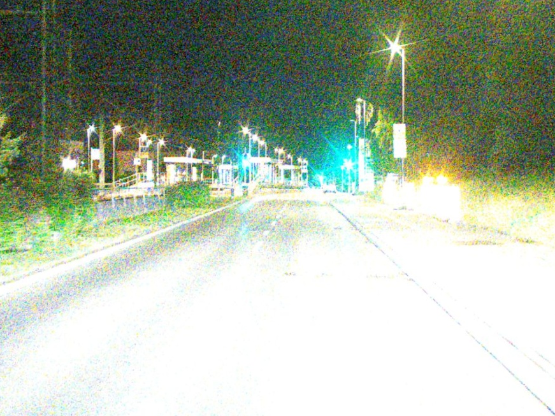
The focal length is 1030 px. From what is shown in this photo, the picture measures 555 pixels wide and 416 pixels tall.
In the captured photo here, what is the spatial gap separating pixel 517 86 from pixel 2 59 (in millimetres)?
39605

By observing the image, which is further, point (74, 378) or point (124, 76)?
point (124, 76)

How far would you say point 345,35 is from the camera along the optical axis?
6996 centimetres

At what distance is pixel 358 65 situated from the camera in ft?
223

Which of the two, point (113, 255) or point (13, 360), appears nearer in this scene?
point (13, 360)

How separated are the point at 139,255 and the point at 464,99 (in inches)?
2122

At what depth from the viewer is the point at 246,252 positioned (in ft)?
69.3

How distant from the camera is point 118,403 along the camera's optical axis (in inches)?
279

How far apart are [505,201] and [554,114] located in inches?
803

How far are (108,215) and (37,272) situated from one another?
14.8m

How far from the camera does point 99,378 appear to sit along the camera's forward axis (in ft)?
26.2

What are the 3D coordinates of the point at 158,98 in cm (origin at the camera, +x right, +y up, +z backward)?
(-498, 438, -4339)

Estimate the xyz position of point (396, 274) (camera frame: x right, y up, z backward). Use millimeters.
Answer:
(1929, -1035, -16706)

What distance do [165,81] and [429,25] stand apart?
31654mm

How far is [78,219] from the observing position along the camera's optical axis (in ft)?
68.1

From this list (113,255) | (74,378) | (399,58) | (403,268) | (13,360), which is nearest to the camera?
(74,378)

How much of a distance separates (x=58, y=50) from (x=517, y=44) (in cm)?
2702

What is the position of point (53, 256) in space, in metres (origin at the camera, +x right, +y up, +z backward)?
(-3.77, -0.77, -17.57)

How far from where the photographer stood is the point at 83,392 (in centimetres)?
742

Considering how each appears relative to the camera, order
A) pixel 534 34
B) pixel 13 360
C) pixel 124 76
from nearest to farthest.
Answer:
pixel 13 360 → pixel 124 76 → pixel 534 34

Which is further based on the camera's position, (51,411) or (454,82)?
(454,82)

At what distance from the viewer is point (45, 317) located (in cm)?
1123

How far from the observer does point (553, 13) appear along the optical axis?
4400 cm
